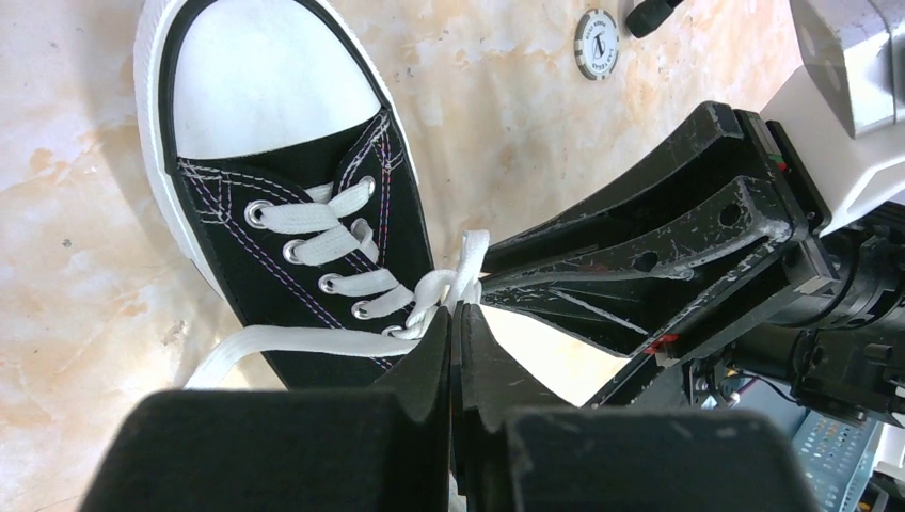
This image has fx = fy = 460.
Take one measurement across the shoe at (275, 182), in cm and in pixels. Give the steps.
True span ~ 8.7 cm
Edges: (174, 236), (397, 118)
Span in pixels = sqrt((397 - 174)**2 + (236 - 118)**2) = 252 px
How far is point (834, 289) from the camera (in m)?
0.178
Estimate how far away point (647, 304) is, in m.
0.198
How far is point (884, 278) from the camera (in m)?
0.179
